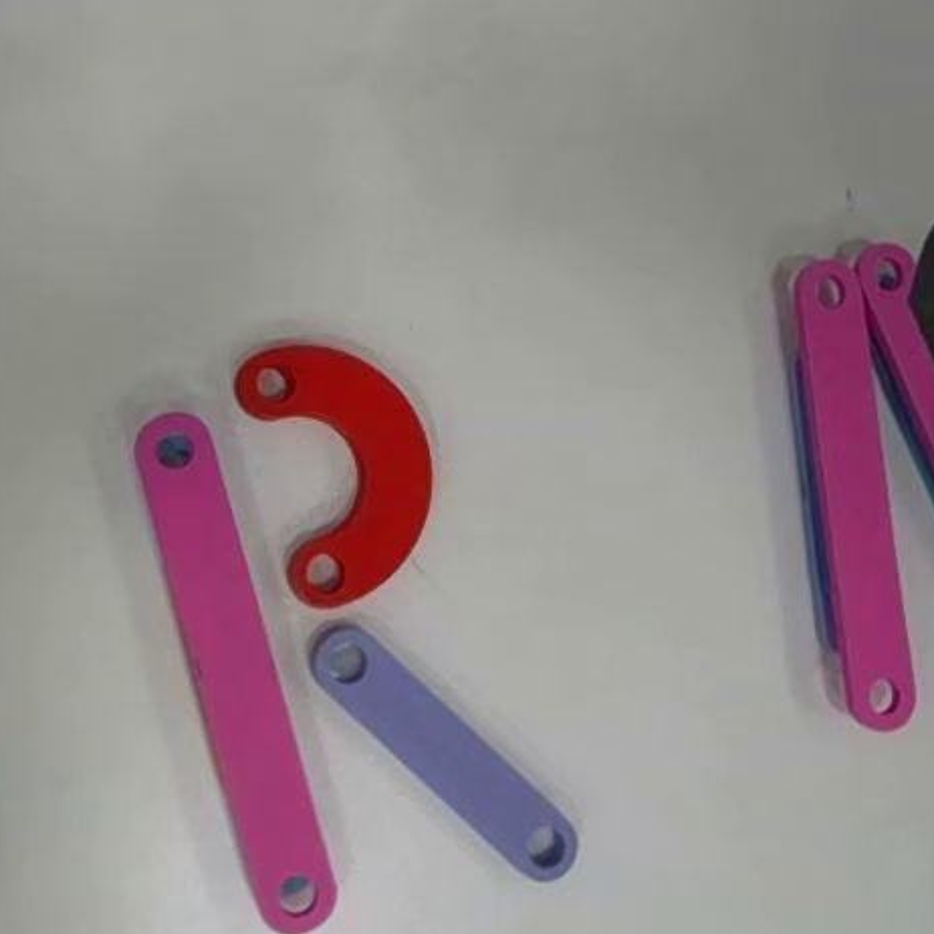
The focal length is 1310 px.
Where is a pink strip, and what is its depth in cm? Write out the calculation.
Position in the image: (172, 448)
Edge pixels: (163, 417), (304, 931)
Apparent size = sqrt((304 - 163)^2 + (931 - 417)^2) = 533 px
Real size ≈ 13.0 cm
Distance = focal length * real size / apparent size = 1310 * 13.0 / 533 = 32.0 cm
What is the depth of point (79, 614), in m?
0.327
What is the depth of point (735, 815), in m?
0.351
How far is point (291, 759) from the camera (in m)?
0.321
